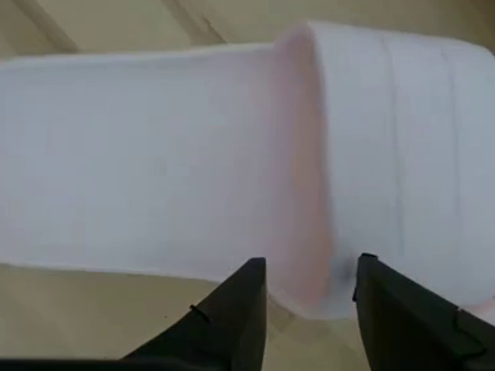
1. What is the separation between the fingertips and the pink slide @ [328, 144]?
1.5 in
